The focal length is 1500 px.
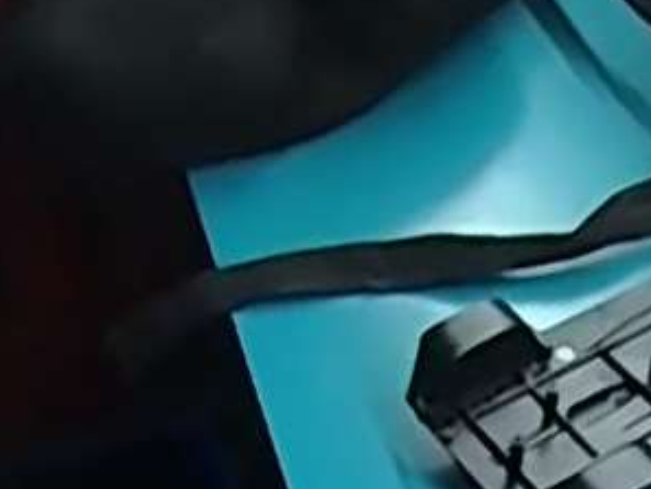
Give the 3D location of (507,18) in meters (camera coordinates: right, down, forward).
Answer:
(0.078, -0.097, 0.642)

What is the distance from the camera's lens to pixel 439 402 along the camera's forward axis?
43.7cm

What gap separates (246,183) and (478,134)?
11.1cm

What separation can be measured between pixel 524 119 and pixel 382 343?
0.188 metres

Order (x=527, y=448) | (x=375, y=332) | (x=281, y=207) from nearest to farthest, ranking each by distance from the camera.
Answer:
1. (x=527, y=448)
2. (x=375, y=332)
3. (x=281, y=207)

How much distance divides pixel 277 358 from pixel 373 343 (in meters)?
0.031

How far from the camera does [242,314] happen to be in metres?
0.494

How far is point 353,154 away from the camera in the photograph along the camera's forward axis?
0.589 m

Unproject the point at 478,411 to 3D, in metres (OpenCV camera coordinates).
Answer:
(0.045, 0.049, 0.440)

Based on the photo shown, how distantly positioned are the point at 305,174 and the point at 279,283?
0.086 m

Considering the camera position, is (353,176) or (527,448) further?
(353,176)

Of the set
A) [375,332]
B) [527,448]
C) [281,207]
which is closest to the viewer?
[527,448]

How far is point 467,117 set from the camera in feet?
2.045

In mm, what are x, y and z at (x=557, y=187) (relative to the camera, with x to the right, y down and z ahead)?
(99, -24, 638)

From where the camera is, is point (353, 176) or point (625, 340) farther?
point (353, 176)

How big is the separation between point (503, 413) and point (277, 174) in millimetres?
170

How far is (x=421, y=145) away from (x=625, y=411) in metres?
0.198

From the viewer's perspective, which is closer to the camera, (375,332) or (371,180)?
(375,332)

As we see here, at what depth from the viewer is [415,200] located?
0.612 metres

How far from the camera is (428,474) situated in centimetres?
43.6

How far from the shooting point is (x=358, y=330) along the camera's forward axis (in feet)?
1.593

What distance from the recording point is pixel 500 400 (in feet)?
1.452

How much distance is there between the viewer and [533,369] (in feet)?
1.476
